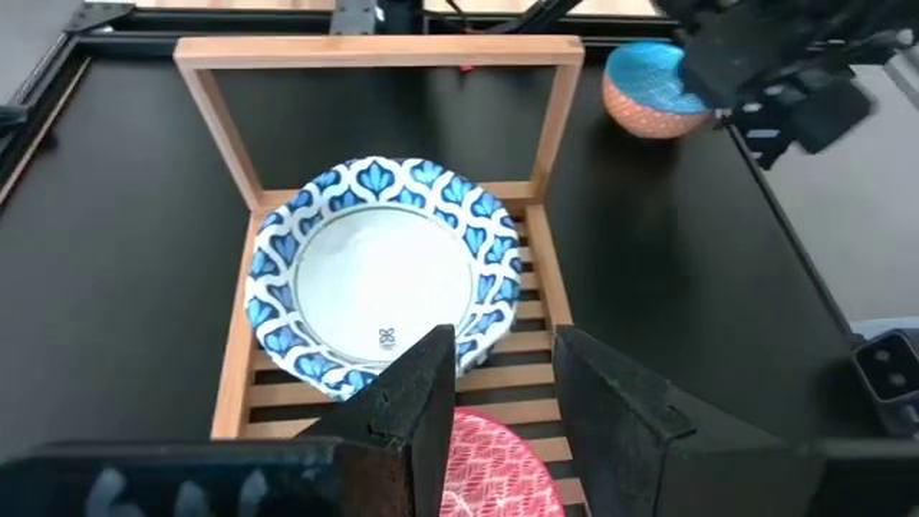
Input: Which way should the end effector shift to line up with the small bowl at <658, 112>, left or right?
Output: Right.
Input: how far forward along the gripper's pointing direction is the small bowl at <658, 112> relative to the finger tips
Roughly is fine.
Output: Close to 38 cm.
